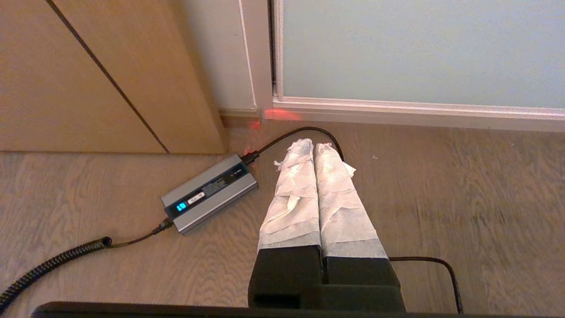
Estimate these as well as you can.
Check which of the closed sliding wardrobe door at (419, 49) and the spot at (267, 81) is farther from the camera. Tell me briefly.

Probably the spot at (267, 81).

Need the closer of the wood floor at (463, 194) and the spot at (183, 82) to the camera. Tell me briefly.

The spot at (183, 82).

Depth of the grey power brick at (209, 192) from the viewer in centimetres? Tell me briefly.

Roughly 70.3 centimeters from the viewpoint.

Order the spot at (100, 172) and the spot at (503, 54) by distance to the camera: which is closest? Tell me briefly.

It's the spot at (503, 54).

